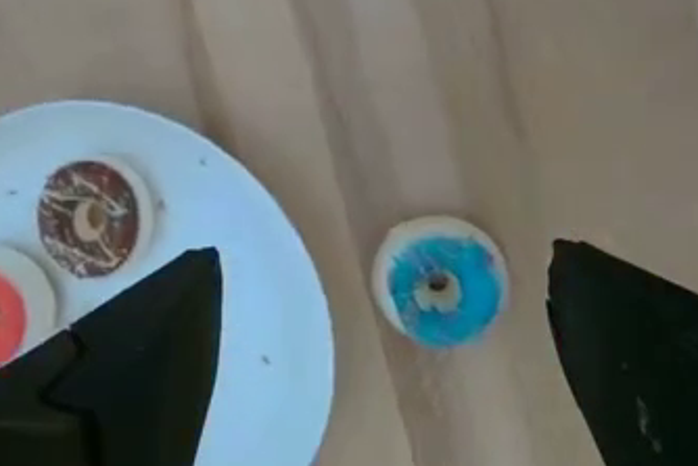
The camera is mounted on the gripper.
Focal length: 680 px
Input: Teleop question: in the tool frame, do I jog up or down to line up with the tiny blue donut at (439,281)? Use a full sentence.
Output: For pointing at the tiny blue donut at (439,281), the required vertical shift in the tool frame is down.
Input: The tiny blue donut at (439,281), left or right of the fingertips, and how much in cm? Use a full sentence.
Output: Taken left-right from the claw, the tiny blue donut at (439,281) is located 3.5cm to the right.
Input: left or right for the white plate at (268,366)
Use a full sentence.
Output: In the photo, the white plate at (268,366) is found to the left of the gripper.
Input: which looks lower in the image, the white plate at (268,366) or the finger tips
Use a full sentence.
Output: In the image, the white plate at (268,366) appears lower than the finger tips.
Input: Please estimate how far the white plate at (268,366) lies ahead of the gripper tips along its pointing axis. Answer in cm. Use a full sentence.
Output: To be level with the white plate at (268,366), the gripper must still advance 13.0cm.
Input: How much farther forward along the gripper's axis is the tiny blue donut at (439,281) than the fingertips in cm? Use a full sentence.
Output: The tiny blue donut at (439,281) lies ahead of the gripper tips, along the gripper axis, by 12.0cm.
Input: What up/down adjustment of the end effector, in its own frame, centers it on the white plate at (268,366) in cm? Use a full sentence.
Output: In the gripper's frame, the white plate at (268,366) sits relative to its pointing line, up or down, at 12.3cm down.
